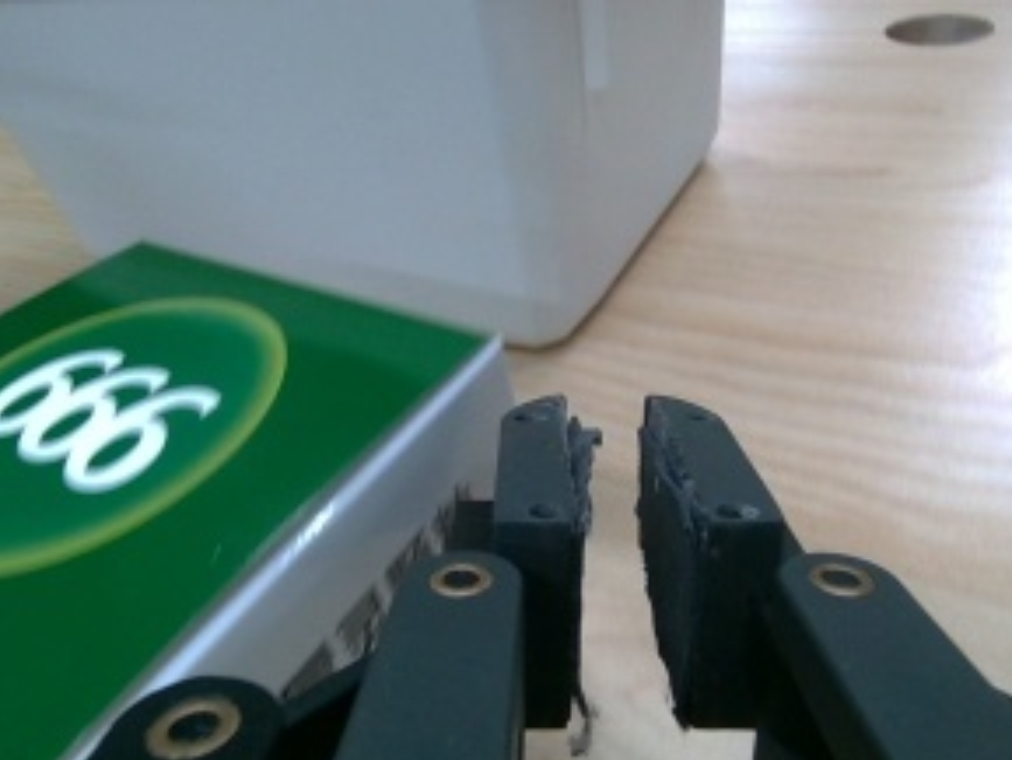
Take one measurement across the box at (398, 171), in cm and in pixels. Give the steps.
Physical span ≈ 23.4 cm
Opposite edges: (36, 171), (691, 171)
Apparent span = 691 - 36 = 655 px
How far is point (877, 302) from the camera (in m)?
0.219
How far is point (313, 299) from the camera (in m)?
0.118
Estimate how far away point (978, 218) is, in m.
0.244
